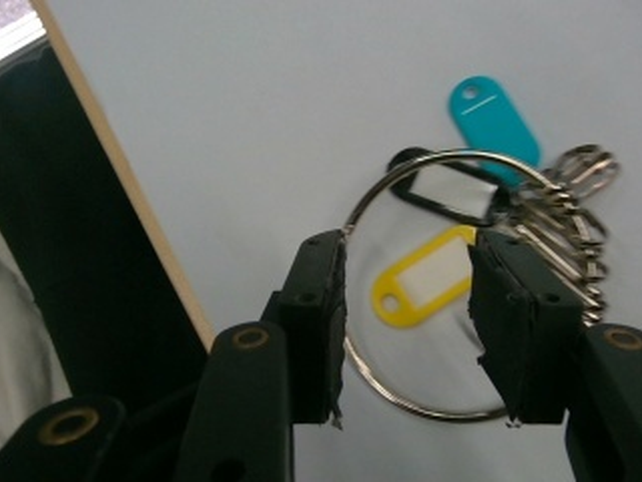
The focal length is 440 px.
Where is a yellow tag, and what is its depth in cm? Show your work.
Position in the image: (424, 280)
Edge pixels: (412, 251), (447, 303)
Size in the image = sqrt((447 - 412)**2 + (303 - 251)**2) = 63 px
Real size ~ 2.2 cm
Depth = focal length * real size / size in the image = 440 * 2.2 / 63 = 15.4 cm
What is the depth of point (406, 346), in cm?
15.5
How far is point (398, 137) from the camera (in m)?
0.178
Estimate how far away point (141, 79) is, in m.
0.199
